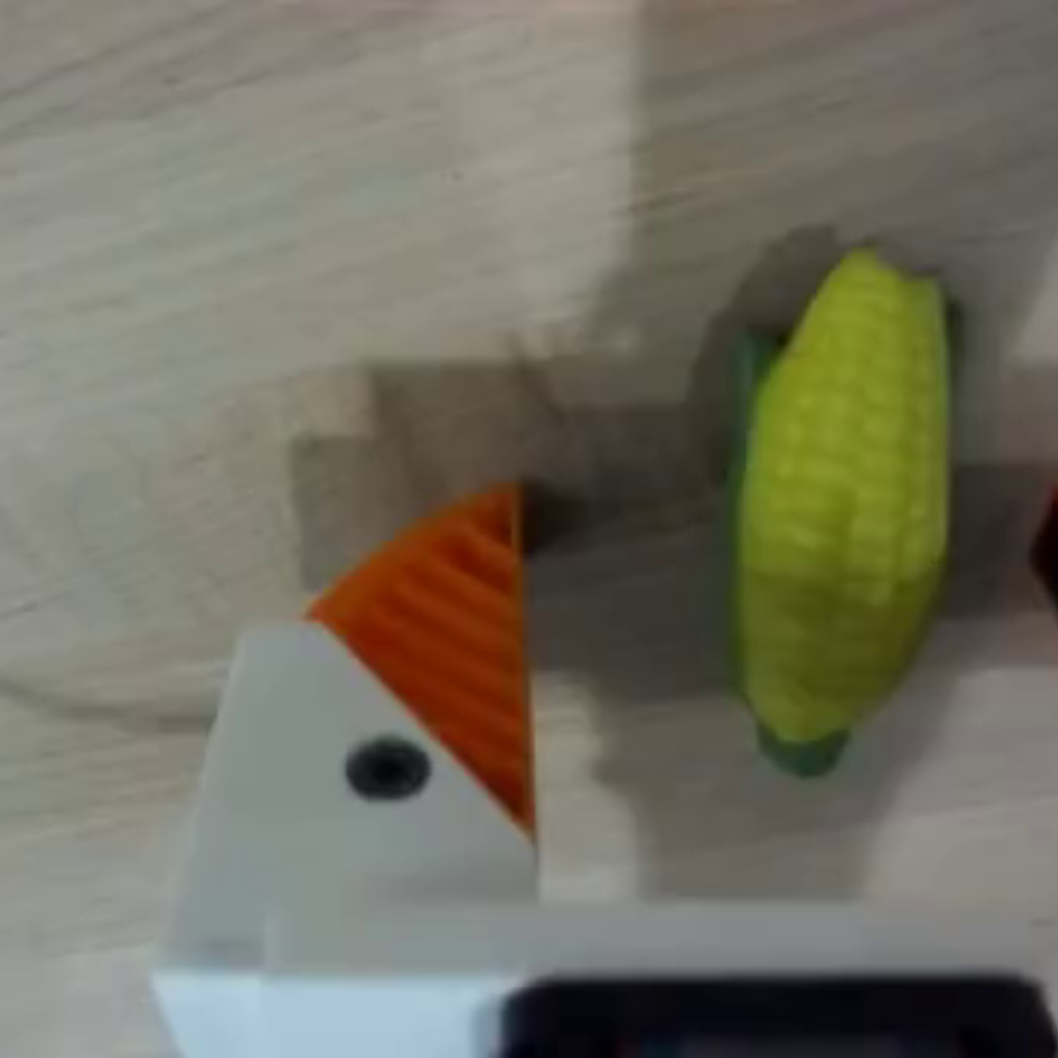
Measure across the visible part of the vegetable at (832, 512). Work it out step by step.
True span ~ 3.4 cm
Opposite edges: (733, 512), (950, 512)
Span in the image = 950 - 733 = 217 px
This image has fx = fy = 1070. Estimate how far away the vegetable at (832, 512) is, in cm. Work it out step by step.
Depth = focal length * true span / span in the image = 1070 * 3.4 / 217 = 16.8 cm
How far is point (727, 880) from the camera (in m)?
0.240
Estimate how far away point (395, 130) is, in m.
0.166
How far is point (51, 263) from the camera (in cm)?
17.5
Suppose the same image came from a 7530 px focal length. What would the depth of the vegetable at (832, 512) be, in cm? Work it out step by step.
Depth = focal length * true span / span in the image = 7530 * 3.4 / 217 = 118.0 cm
